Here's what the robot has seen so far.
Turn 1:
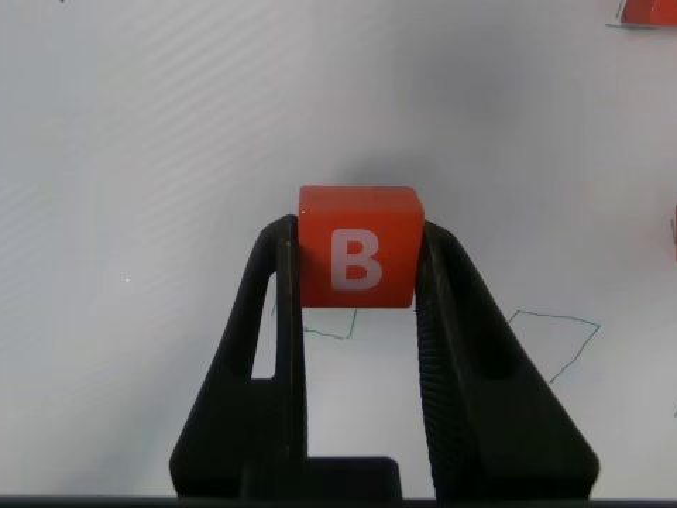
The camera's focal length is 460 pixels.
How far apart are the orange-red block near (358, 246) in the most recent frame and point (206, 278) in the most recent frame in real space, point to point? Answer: They're about 11.3 cm apart.
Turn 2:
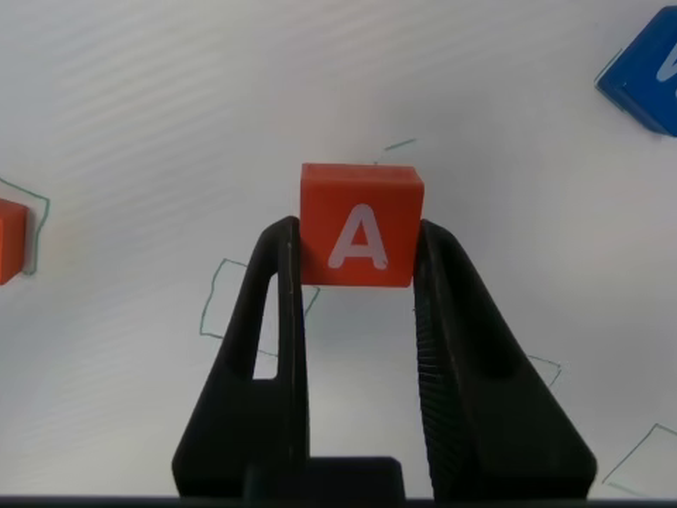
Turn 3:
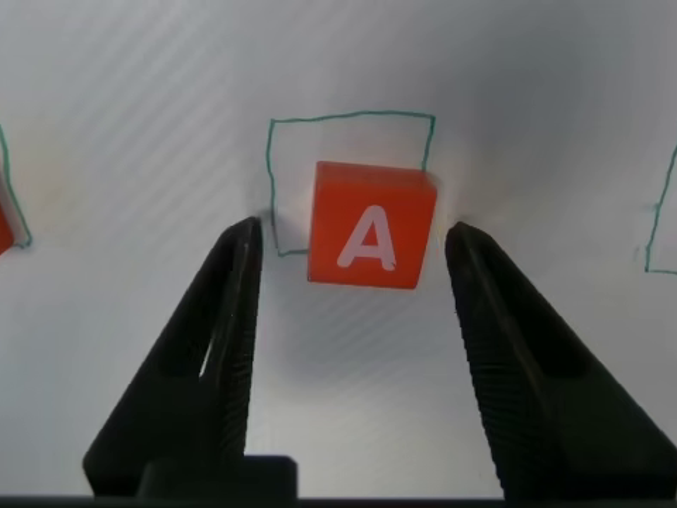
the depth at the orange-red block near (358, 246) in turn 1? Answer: Approximately 11.1 cm.
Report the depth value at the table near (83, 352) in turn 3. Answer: 14.4 cm, roughly.
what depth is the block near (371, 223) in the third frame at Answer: I'd estimate 10.8 cm.
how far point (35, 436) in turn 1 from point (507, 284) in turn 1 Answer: Roughly 27.2 cm.
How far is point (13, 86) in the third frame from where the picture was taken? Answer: 10.6 cm.
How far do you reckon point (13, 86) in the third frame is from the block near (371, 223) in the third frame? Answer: approx 9.3 cm
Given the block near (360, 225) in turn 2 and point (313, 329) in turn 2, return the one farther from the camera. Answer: Point (313, 329) in turn 2 is the more distant one.
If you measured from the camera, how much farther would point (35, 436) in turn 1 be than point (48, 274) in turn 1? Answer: Roughly 5.3 cm.
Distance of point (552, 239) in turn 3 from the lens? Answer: Somewhere near 13.2 cm.
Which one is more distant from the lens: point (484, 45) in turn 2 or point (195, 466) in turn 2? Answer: It's point (484, 45) in turn 2.
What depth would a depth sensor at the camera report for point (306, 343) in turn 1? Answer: 22.3 cm from the camera.
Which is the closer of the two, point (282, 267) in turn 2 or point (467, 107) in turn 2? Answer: Point (282, 267) in turn 2.
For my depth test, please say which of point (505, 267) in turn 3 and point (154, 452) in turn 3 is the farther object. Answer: That would be point (505, 267) in turn 3.
